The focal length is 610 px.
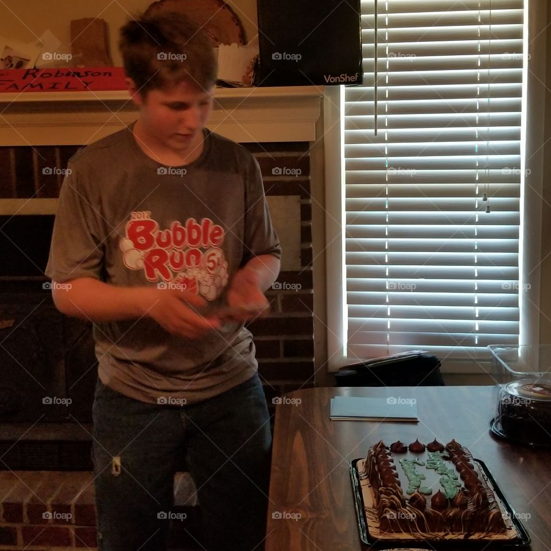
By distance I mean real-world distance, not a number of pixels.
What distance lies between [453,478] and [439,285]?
3.91 ft

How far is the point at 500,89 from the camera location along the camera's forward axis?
81.6 inches

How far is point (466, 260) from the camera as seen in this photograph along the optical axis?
215 cm

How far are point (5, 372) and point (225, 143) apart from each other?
130 cm

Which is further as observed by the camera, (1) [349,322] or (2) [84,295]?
(1) [349,322]

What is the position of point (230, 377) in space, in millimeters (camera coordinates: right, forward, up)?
(-101, 1360, -228)

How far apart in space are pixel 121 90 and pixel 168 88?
724 millimetres

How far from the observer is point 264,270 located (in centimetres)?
139

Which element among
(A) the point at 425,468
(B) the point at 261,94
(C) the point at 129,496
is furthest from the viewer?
(B) the point at 261,94

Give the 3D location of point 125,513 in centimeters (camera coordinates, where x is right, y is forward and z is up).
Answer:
(-32, 132, -52)

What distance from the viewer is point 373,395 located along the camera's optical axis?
1574mm

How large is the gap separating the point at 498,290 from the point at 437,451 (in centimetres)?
112

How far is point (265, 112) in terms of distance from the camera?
1.99 metres

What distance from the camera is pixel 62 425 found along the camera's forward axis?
216 cm

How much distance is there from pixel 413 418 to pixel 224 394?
1.43 ft

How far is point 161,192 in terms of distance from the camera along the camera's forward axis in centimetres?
132

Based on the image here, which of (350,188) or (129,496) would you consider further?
(350,188)

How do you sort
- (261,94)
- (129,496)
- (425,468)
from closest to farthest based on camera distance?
(425,468), (129,496), (261,94)

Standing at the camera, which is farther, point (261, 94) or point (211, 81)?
point (261, 94)

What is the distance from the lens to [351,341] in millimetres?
2238

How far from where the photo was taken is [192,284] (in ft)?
4.42

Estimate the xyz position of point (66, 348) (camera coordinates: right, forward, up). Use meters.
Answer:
(-0.73, 2.13, -0.25)

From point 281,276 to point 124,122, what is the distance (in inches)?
29.0
